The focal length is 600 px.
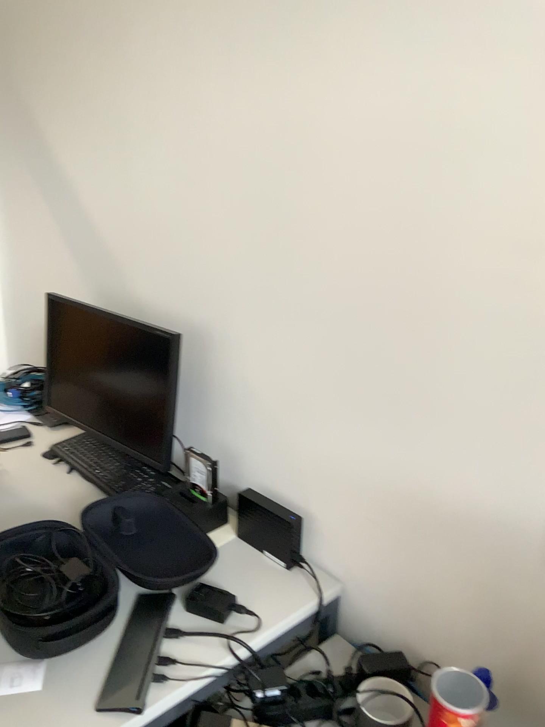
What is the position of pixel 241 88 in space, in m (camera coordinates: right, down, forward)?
(-0.06, -0.56, 1.27)

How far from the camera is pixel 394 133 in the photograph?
101 cm

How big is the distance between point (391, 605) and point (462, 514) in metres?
0.30

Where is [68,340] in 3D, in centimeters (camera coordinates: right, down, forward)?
(-59, -4, 174)

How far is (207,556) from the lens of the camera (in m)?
1.31

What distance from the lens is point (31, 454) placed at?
178cm

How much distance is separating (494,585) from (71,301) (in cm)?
139

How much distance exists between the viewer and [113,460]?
5.57ft

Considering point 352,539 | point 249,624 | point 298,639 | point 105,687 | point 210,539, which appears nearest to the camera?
point 105,687

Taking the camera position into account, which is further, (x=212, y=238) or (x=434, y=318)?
(x=212, y=238)

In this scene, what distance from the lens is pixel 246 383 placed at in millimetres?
1440

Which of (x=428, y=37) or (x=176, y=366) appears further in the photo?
(x=176, y=366)

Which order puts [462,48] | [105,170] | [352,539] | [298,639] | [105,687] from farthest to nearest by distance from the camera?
[105,170]
[298,639]
[352,539]
[105,687]
[462,48]

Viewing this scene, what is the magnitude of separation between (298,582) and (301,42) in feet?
3.57

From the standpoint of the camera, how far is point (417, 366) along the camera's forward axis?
1.06 meters

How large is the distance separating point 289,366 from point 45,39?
138 centimetres

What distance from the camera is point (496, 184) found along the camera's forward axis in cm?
90

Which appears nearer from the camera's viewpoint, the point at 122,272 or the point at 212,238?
the point at 212,238

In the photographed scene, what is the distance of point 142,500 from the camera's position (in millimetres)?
1446

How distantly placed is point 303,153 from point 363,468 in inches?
24.9

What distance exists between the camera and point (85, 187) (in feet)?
6.09

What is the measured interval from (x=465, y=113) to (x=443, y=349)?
1.22 feet

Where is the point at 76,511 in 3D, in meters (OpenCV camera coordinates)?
(-0.49, 0.39, 1.52)
